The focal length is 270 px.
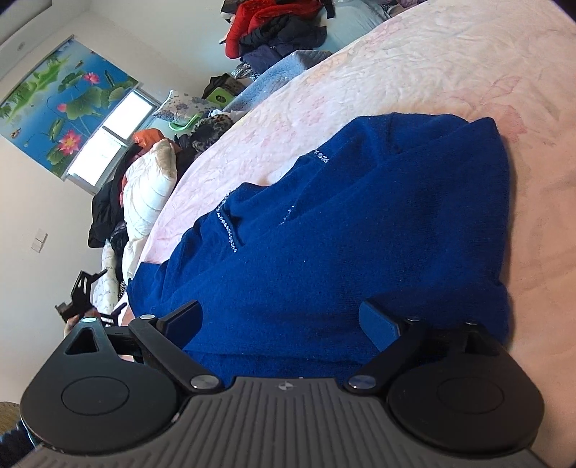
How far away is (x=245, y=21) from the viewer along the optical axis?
1.140 meters

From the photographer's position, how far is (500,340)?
83 mm

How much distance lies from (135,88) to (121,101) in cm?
20.6

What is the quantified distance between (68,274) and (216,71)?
2338 millimetres

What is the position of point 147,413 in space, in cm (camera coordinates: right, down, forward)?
(-2.8, 3.5, 4.2)

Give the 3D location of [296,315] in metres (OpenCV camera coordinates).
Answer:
(0.007, 0.049, 0.173)

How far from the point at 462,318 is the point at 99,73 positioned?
2.932m

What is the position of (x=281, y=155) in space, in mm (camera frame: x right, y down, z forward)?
(-5, -109, 331)

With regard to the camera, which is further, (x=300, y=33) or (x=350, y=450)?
(x=300, y=33)

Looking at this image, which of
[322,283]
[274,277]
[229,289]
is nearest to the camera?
[322,283]

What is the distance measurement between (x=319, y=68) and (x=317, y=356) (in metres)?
0.469

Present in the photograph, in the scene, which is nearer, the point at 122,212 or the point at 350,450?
the point at 350,450

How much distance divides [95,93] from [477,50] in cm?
272.1

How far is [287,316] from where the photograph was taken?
0.178 m

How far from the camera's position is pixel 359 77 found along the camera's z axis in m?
0.293

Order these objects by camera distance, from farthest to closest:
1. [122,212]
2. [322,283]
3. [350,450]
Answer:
[122,212]
[322,283]
[350,450]

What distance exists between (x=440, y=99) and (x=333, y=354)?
208 millimetres

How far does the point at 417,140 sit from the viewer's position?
0.153 meters

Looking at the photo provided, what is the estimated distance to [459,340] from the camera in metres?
0.071

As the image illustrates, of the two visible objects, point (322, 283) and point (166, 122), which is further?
point (166, 122)

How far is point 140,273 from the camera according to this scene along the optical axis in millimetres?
567

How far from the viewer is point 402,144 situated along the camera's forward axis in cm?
16.1

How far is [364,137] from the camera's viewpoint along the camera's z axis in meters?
0.197
